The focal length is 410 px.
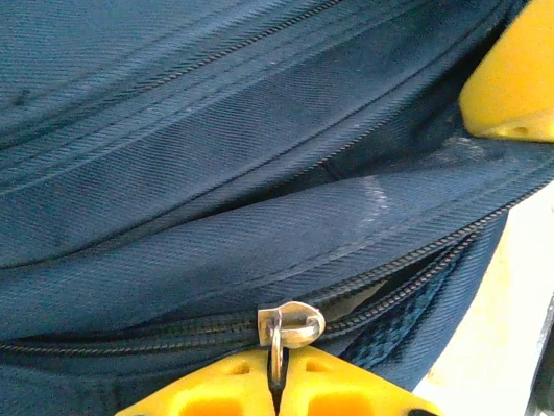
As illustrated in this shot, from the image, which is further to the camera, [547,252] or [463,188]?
[547,252]

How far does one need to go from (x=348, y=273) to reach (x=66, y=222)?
2.35 inches

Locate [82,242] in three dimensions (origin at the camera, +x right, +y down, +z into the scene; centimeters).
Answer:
(-4.0, 0.7, 8.3)

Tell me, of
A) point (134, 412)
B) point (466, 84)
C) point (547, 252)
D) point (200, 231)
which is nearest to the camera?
point (134, 412)

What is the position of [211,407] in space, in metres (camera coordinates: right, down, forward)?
(-0.011, 0.035, 0.071)

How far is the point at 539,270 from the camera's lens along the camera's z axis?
0.284 metres

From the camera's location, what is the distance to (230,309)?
8.8 centimetres

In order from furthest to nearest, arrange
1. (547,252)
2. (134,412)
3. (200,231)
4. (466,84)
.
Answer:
(547,252) > (466,84) > (200,231) > (134,412)

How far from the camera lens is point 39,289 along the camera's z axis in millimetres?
77

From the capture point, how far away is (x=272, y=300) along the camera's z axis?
8.8 cm

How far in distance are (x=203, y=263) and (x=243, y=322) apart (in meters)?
0.017

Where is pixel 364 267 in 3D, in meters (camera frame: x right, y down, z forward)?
(0.019, 0.013, 0.088)

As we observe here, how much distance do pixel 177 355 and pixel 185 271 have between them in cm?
2.0

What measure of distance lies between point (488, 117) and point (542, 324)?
9.03 inches

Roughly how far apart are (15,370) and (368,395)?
71 mm

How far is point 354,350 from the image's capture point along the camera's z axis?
0.304ft

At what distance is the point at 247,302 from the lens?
8.8cm

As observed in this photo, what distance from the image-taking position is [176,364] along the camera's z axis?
8.7cm

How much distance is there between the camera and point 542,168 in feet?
0.322

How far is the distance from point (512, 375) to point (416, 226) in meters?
0.226

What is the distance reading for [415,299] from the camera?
9.9 centimetres

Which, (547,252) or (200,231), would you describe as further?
(547,252)
